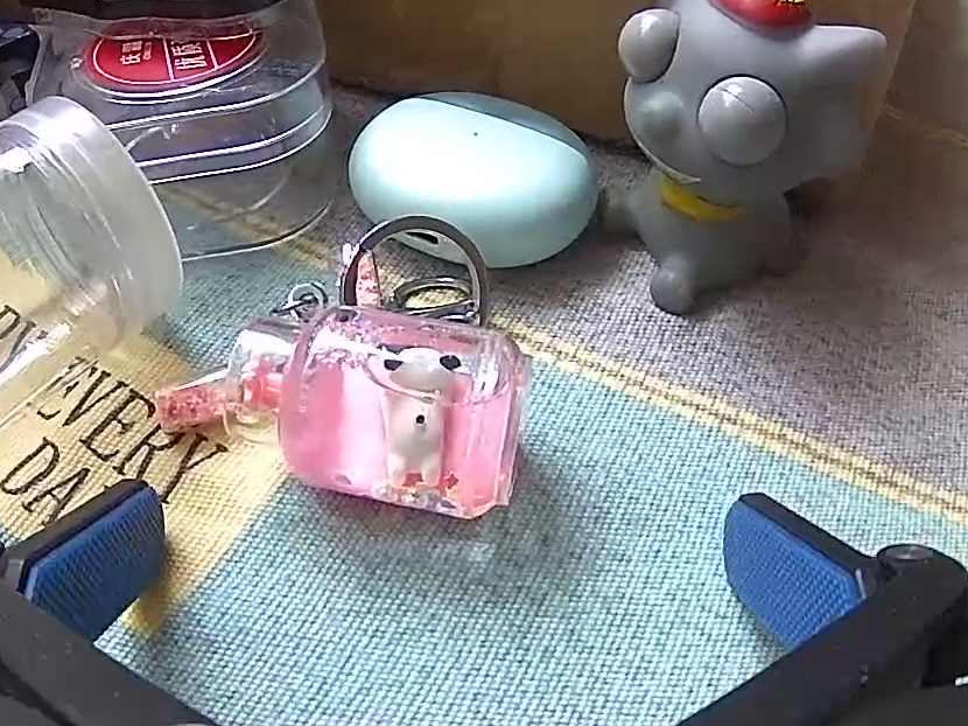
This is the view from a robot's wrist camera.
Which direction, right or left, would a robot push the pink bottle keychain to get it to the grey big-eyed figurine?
right
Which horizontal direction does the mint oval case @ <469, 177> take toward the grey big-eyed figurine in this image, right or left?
right
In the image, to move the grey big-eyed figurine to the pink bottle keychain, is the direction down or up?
down
